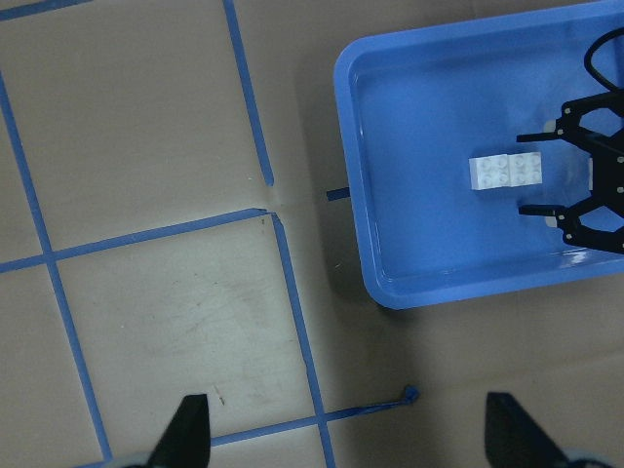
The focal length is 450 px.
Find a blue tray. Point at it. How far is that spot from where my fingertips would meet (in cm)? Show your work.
Where the fingertips would meet: at (349, 398), depth: about 16.0 cm
Blue tray: at (432, 97), depth: about 46.4 cm
Ahead = object depth - fingertip depth = 46.4 - 16.0 = 30.4 cm
Right of the fingertips: about 10.8 cm
Down from the fingertips: about -19.9 cm
Total distance = sqrt(ahead^2 + right^2 + down^2) = sqrt(30.4^2 + 10.8^2 + (-19.9)^2) = 37.9 cm
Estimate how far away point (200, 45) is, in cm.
45.0
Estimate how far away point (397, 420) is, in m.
0.507
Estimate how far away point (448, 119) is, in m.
0.467
